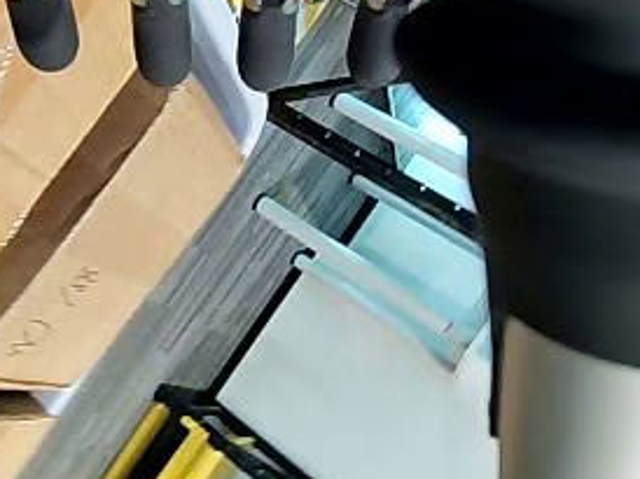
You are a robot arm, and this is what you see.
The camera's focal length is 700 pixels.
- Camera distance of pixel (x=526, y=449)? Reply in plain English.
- Approximately 0.072 m.
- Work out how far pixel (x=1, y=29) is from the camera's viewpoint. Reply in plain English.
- Estimated at 0.213 m.
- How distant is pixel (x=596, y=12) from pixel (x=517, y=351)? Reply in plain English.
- 0.032 m or so.
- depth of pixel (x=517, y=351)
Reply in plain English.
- The depth is 0.069 m.
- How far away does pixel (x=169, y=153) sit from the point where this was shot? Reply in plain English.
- Looks like 0.362 m.
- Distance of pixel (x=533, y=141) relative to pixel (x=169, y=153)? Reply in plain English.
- I get 0.324 m.
